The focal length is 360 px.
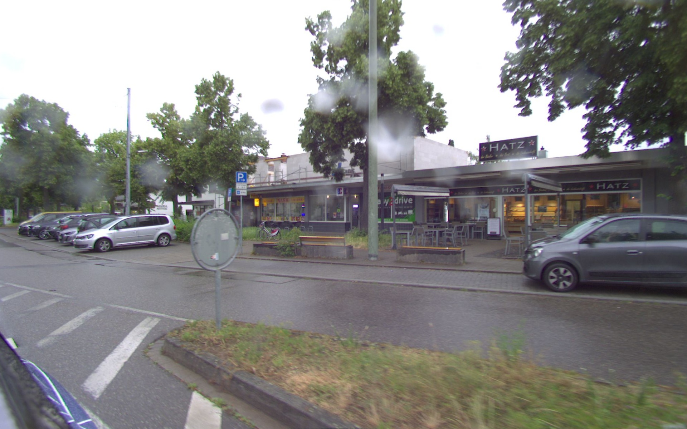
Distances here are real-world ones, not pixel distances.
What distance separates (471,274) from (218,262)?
8130mm

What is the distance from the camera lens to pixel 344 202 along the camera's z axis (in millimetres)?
26671

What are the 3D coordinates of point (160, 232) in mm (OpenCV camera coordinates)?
(-8971, 922, 17992)

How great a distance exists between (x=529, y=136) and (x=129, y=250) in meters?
20.1

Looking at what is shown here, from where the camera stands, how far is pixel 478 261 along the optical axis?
434 inches

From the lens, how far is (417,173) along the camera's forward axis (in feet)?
68.6

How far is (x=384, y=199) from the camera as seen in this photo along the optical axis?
28801 mm

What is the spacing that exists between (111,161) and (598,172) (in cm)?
4705

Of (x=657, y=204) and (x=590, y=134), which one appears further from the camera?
(x=657, y=204)

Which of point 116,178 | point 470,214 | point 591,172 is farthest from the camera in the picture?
point 116,178

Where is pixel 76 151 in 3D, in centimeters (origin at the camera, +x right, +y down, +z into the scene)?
(-2638, -604, 3592)

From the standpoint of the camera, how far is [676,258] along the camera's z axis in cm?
640

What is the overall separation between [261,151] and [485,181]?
1500 centimetres

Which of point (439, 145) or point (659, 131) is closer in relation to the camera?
point (659, 131)

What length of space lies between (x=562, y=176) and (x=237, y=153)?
18822mm

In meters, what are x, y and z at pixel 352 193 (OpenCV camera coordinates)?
(1.05, -1.39, 26.04)

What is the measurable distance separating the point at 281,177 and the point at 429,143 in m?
15.8

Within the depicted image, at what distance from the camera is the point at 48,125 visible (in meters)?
35.4

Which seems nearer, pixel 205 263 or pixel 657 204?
pixel 205 263

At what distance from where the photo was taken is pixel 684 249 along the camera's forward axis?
6328mm

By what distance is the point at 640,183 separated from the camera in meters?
15.5

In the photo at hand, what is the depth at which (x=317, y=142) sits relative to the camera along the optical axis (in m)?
18.2

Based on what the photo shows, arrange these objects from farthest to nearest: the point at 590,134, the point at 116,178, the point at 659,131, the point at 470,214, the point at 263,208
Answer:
the point at 116,178 → the point at 263,208 → the point at 470,214 → the point at 590,134 → the point at 659,131
